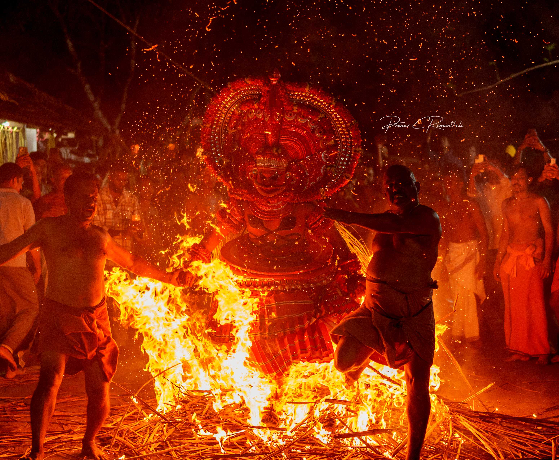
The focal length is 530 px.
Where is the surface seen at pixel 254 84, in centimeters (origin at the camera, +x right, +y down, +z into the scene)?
(-22, -129, 467)

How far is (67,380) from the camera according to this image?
19.3 feet

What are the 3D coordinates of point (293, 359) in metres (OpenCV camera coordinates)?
(0.12, 1.10, 4.53)

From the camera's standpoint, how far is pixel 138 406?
4648mm

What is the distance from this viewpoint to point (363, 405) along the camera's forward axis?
4.31 meters

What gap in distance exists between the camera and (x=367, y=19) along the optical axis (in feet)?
41.3

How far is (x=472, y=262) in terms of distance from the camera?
7.29m

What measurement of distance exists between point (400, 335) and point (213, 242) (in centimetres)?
202

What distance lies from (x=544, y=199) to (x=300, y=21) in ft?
28.3

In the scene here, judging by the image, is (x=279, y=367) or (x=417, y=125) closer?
(x=279, y=367)

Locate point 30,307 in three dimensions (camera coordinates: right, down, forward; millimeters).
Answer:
(-2964, 923, 6293)

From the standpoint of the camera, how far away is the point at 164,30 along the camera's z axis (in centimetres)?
1734

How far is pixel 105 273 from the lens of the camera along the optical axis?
513 cm

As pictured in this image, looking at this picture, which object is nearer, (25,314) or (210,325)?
(210,325)

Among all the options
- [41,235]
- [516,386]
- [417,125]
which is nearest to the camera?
[41,235]

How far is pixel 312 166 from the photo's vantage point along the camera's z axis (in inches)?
191

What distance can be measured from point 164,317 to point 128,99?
18.1 m

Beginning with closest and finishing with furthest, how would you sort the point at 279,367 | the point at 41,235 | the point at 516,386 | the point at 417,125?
the point at 41,235 → the point at 279,367 → the point at 516,386 → the point at 417,125

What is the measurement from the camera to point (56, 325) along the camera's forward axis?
3.70 metres

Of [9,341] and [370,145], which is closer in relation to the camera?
[9,341]

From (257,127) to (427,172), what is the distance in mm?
5158

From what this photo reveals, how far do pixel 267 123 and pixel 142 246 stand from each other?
3741 millimetres

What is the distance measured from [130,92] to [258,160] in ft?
59.1
